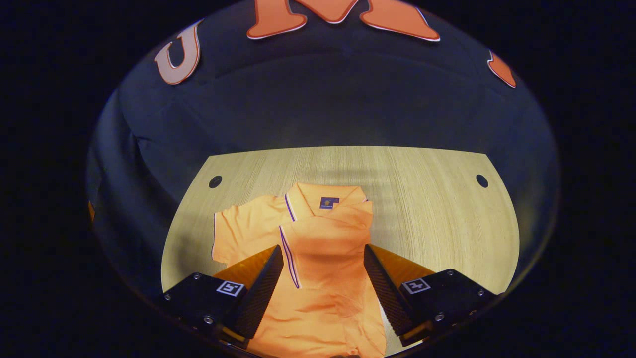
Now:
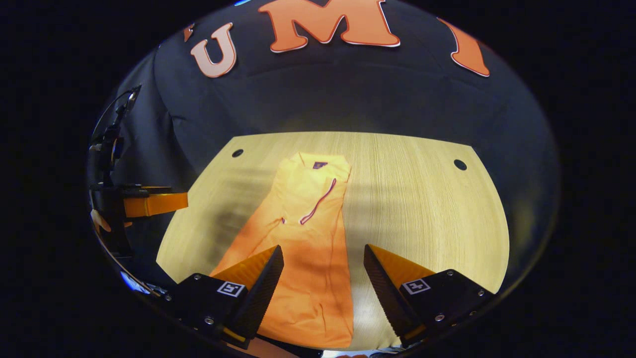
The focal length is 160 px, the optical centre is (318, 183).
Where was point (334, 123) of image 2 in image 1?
[339, 135]
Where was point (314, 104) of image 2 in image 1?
[312, 112]
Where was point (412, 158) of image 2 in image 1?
[438, 181]
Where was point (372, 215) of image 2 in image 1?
hidden
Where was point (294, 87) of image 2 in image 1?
[284, 89]
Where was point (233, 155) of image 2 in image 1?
[212, 183]
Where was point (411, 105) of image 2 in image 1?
[437, 114]
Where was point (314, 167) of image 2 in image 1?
[323, 205]
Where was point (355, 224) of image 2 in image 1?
hidden
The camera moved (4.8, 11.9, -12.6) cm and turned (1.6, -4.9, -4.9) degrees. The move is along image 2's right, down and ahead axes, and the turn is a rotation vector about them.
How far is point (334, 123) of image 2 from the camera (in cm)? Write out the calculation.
Same point in image 1: (339, 135)
Lens distortion: too large to triangulate
Estimated depth ≈ 55.6 cm
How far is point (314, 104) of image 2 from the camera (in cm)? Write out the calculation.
Same point in image 1: (312, 112)
Lens distortion: too large to triangulate
Estimated depth ≈ 49.1 cm
